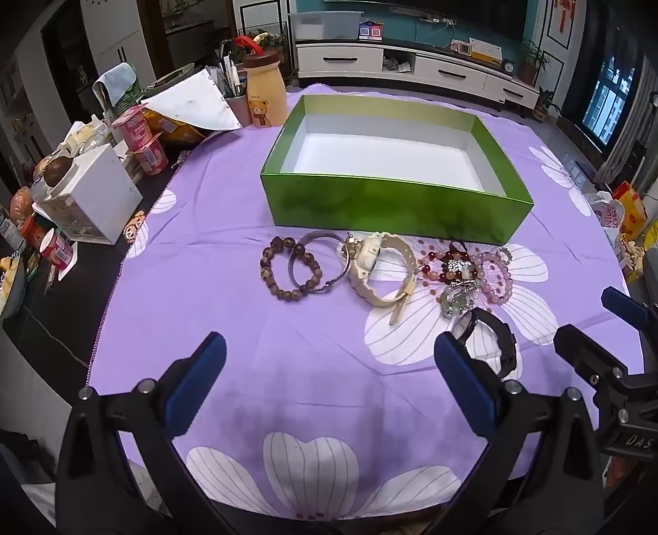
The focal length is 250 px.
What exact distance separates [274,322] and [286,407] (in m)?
0.076

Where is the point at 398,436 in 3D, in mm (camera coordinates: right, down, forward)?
(55, 140, 160)

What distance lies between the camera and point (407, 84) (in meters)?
1.495

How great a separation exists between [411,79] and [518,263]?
6.021 ft

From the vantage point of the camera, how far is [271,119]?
0.390m

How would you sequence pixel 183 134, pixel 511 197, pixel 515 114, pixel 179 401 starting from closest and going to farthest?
1. pixel 179 401
2. pixel 511 197
3. pixel 183 134
4. pixel 515 114

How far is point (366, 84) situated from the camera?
1535mm

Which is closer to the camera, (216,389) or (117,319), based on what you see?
(216,389)

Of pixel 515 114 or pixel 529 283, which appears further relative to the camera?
pixel 515 114

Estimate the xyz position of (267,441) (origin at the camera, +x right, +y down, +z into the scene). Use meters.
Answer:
(-0.050, 0.144, 0.160)

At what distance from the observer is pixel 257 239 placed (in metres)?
0.264

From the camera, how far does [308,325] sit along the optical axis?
214mm

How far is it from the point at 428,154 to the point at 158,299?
413mm

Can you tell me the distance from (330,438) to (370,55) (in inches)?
77.14

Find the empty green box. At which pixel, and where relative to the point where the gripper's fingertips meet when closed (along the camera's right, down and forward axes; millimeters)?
(395, 206), offset (63, -86, 98)

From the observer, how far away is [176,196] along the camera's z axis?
31.2cm

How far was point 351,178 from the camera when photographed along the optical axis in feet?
0.678

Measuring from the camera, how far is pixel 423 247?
25.5cm
